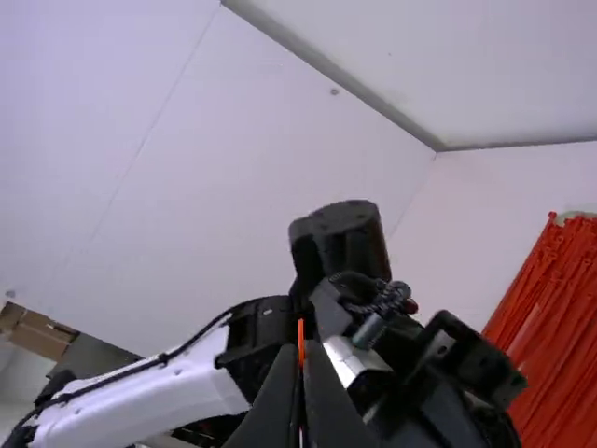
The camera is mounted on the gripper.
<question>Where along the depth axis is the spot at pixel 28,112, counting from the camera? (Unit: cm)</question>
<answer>70.4 cm</answer>
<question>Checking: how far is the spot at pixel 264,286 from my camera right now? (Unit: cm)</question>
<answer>86.1 cm</answer>
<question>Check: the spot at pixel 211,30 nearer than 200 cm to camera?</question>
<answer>yes</answer>
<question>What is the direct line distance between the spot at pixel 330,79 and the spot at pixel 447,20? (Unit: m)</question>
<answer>0.353 m</answer>
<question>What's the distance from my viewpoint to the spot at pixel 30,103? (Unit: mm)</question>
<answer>702 mm</answer>
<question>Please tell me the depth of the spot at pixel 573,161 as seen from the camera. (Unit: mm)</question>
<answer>547 mm</answer>
